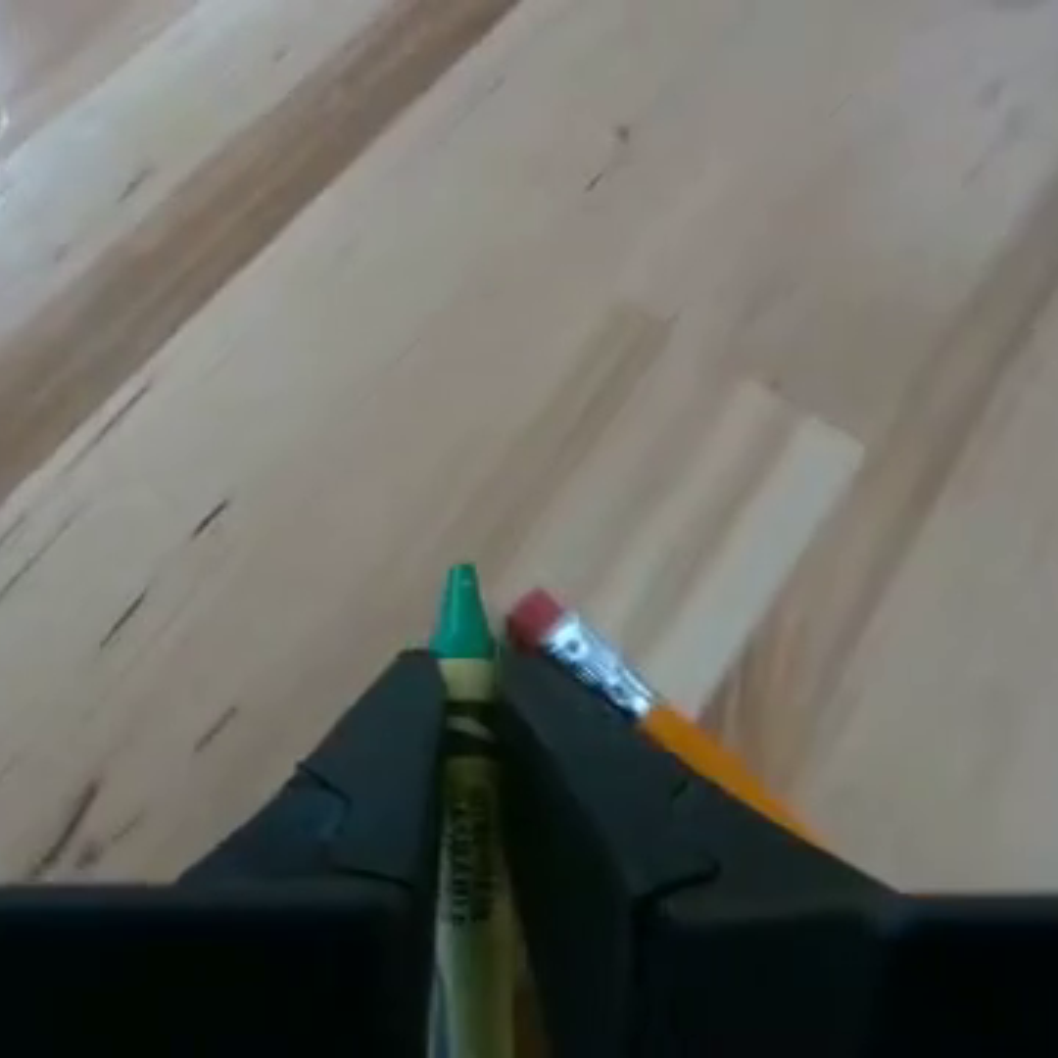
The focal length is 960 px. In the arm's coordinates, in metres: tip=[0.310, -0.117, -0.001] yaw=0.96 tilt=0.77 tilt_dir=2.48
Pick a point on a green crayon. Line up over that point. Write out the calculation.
Green crayon: at (465, 636)
Where the gripper would land: (475, 706)
Error right in the image ≈ -0.002 m
Error up in the image ≈ 0.007 m
Image right, in the arm's axes = (cos(yaw), sin(yaw)) = (cos(0.96), sin(0.96)) = (0.574, 0.819)
Image up, in the arm's axes = (-sin(yaw), cos(yaw)) = (-0.819, 0.574)
Move = error right × image right + error up × image up = -0.002 × (0.574, 0.819) + 0.007 × (-0.819, 0.574) = (-0.007, 0.002) m
Goal = tip + move = (0.310, -0.117) + (-0.007, 0.002) = (0.303, -0.115) m
Length of the move = √((-0.007)² + 0.002²) = 0.007 m
Lined up before moving (within 0.02 m)? 0.007 < 0.02, so yes
